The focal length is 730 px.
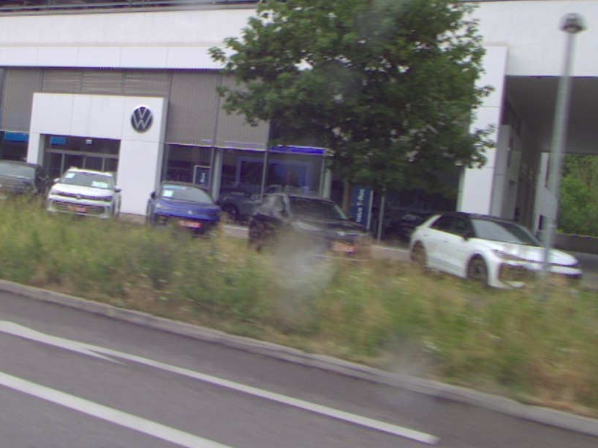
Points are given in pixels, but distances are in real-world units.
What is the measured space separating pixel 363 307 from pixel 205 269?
2020 mm

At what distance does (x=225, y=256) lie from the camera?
10.8 metres

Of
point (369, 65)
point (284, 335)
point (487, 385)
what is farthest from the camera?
point (369, 65)

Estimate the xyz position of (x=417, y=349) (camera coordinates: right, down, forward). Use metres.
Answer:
(1.21, 1.28, 8.08)

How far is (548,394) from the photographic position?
7.63 m

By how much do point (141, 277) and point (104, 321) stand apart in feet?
2.79

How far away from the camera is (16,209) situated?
1177 centimetres

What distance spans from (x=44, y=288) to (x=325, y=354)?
4.00 metres

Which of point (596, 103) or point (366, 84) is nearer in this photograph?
point (366, 84)

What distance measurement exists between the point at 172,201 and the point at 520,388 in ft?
38.3

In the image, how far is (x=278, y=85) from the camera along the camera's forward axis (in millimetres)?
17648

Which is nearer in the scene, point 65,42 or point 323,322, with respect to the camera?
point 323,322

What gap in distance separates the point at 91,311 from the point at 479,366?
450cm

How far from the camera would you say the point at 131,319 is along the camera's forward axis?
8.71 metres

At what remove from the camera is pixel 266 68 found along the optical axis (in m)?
17.7

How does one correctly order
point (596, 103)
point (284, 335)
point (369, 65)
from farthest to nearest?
1. point (596, 103)
2. point (369, 65)
3. point (284, 335)

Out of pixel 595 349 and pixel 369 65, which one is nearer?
pixel 595 349

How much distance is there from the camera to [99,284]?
941 centimetres

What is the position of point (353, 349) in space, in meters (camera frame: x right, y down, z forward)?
(0.56, 1.31, 8.25)

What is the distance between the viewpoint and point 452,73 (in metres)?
18.6

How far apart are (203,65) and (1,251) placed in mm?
19678

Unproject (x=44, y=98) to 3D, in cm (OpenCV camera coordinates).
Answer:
(-1166, -556, 3184)

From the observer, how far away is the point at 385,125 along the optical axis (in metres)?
18.5
